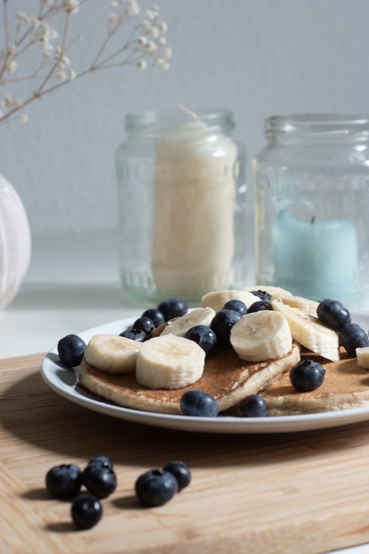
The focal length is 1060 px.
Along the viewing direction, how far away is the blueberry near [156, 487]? around 41.4cm
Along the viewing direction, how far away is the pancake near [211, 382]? around 47.4cm
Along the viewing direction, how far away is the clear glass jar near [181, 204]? around 69.2cm
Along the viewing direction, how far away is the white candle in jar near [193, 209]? around 69.3cm
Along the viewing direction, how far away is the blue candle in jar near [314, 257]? around 67.9cm
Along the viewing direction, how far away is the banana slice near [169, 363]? around 46.9cm
